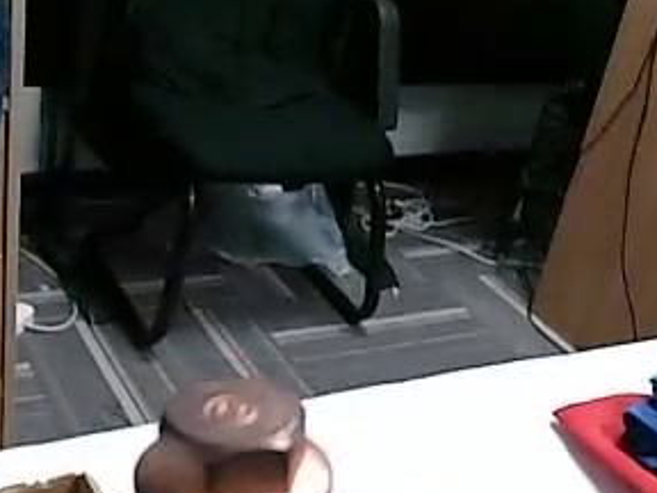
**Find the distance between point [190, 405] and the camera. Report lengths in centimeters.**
11.9 cm

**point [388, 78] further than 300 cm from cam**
no

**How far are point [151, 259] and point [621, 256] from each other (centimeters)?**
95.5 cm

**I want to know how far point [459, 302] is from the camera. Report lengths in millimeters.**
2236 mm

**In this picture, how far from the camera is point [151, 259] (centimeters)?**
213.2 cm

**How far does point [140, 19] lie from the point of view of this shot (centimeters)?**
183.7 cm

